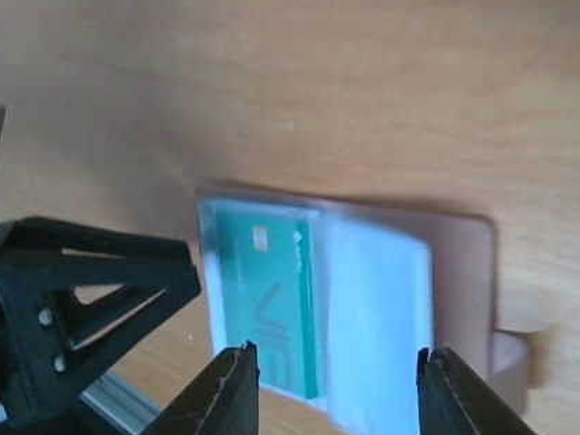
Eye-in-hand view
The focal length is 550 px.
[INFO] the spot at pixel (x=14, y=57) vs the spot at pixel (x=413, y=60) closest: spot at pixel (x=413, y=60)
[INFO] depth at the spot at pixel (x=513, y=114) (m): 0.17
[INFO] direct distance the spot at pixel (x=149, y=352)–the spot at pixel (x=513, y=114) (m): 0.28
[INFO] depth to the spot at pixel (x=402, y=328) (m): 0.20
